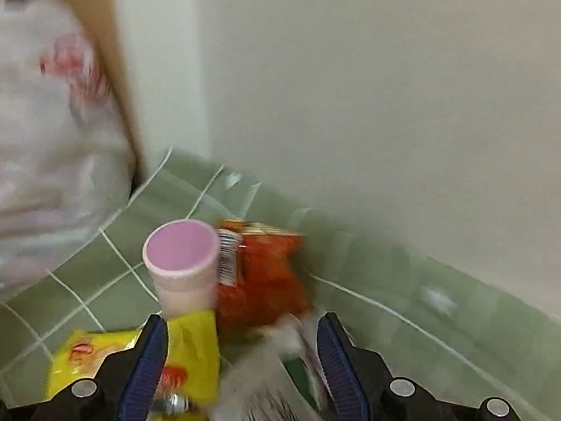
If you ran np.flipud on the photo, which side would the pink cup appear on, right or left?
Left

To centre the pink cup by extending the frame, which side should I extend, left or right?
Left

